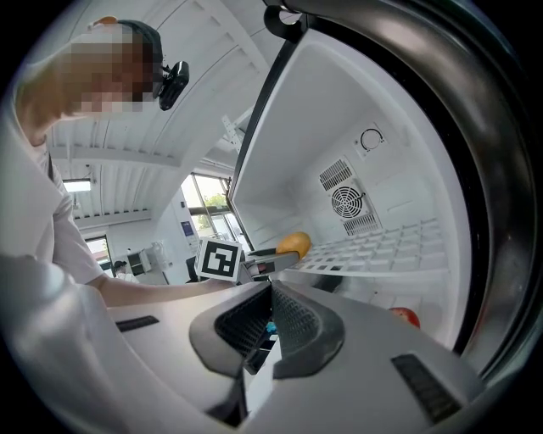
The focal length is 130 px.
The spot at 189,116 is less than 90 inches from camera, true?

yes

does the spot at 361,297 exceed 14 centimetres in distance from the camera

yes

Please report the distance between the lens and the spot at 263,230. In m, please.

0.37 metres

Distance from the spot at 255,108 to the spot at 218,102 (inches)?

76 inches

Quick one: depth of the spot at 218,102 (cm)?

129 centimetres

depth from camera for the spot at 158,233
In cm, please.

254 centimetres

